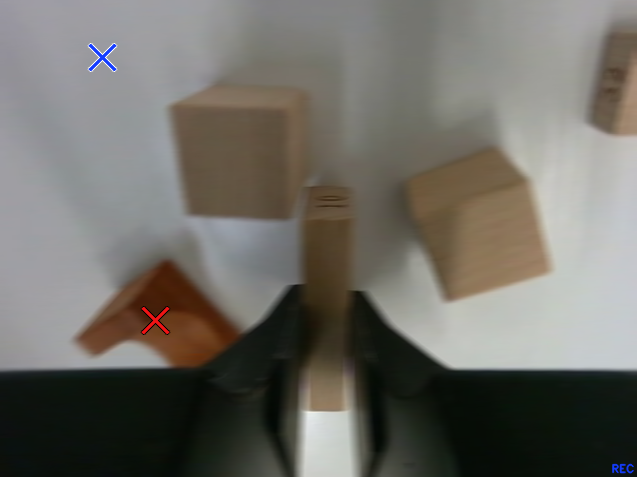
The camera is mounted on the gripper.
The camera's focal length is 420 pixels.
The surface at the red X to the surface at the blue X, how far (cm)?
8.4 cm
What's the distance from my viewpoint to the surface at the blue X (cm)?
12.5 cm
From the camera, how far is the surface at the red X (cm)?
14.2 cm
